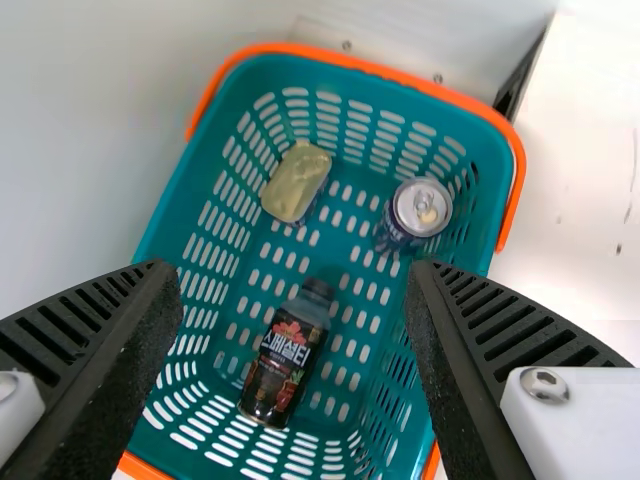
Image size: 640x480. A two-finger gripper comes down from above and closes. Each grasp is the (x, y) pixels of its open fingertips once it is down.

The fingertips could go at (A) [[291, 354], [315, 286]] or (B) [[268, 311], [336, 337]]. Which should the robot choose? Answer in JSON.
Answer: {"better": "B", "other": "too_narrow"}

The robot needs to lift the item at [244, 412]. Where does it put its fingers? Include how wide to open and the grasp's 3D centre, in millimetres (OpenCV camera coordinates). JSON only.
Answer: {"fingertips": [[258, 332], [326, 363]], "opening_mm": 85, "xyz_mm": [-31, 128, 440]}

